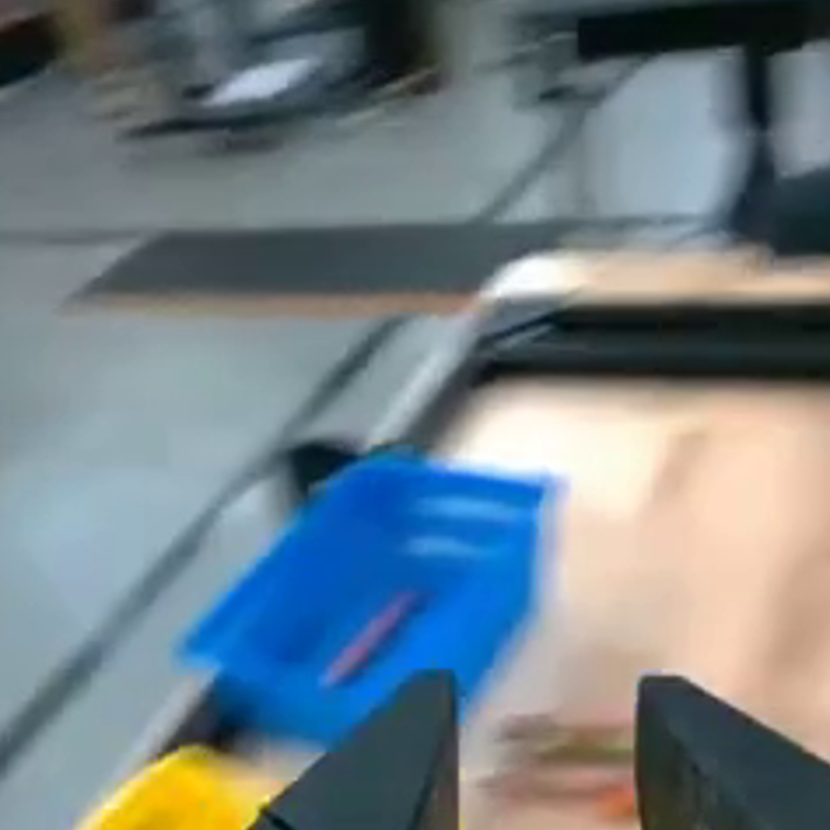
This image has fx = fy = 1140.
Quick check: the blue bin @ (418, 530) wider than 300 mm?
no
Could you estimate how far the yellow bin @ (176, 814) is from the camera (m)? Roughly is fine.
0.43 m
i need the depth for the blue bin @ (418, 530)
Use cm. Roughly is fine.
58 cm
